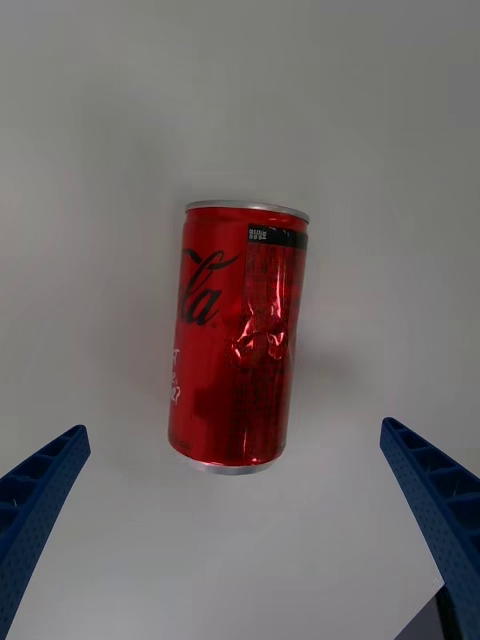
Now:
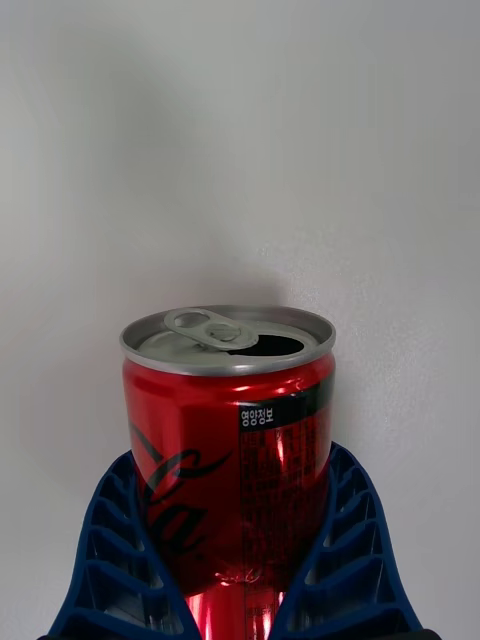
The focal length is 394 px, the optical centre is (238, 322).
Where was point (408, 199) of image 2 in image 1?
[350, 106]
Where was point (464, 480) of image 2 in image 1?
[400, 315]
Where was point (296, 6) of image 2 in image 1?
out of view
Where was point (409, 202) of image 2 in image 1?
[351, 109]
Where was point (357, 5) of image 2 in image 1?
out of view
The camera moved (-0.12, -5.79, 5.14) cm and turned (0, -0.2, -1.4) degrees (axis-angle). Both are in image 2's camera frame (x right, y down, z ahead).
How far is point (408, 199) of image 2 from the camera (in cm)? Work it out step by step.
In image 1: (350, 106)
Lens distortion: small
Corrected for the turn = (350, 106) rotated by (0, 0.2, 1.4) degrees = (357, 109)
Disparity in y = 109 - 199 = -90 px
Pixels from centre = 109 - 322 = -213 px
Depth = (focal length * move down - pixels from centre * move ahead) / disparity = (394 * (-5.79) - (-213) * 5.14) / (-90) = (-2281.26 - (-1094.82)) / (-90) = -1186.44 / (-90) = 13.2 cm
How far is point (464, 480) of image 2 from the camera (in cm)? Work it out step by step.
In image 1: (400, 315)
Lens distortion: small
Corrected for the turn = (400, 315) rotated by (0, 0.2, 1.4) degrees = (402, 319)
Disparity in y = 319 - 480 = -161 px
Pixels from centre = 319 - 322 = -3 px
Depth = (focal length * move down - pixels from centre * move ahead) / disparity = (394 * (-5.79) - (-3) * 5.14) / (-161) = (-2281.26 - (-15.42)) / (-161) = -2265.84 / (-161) = 14.1 cm
